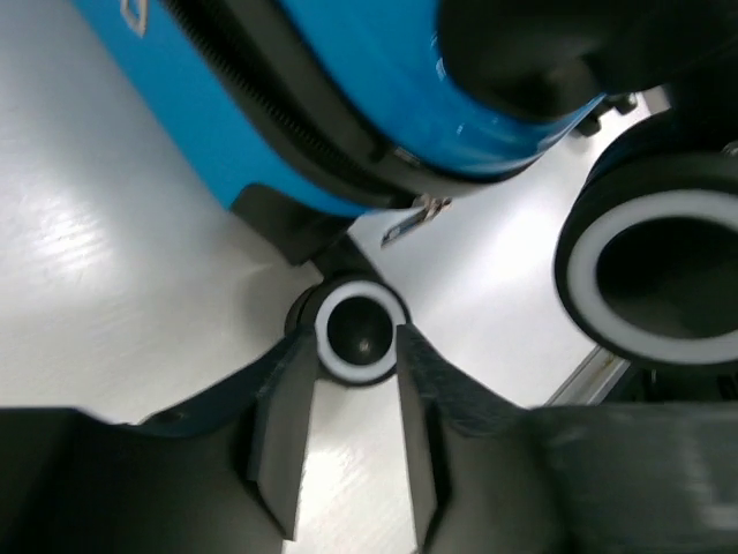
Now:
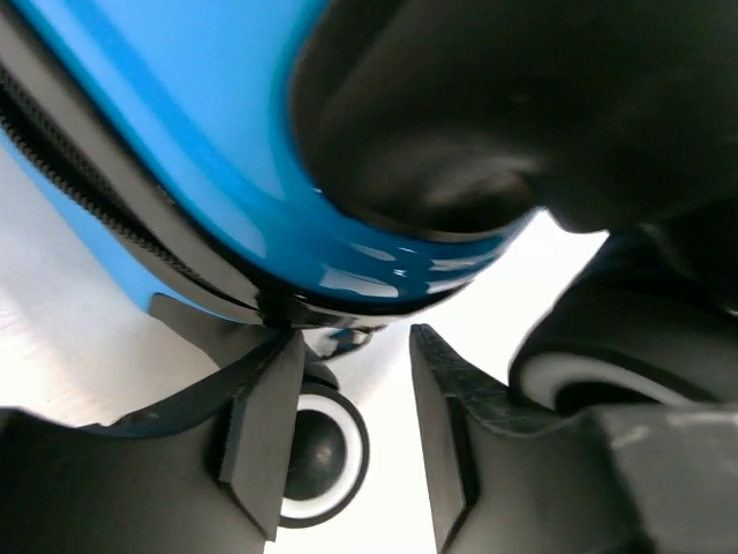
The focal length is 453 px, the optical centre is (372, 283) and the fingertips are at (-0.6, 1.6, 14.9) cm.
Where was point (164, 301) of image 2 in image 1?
[255, 193]
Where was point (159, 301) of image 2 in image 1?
[249, 194]
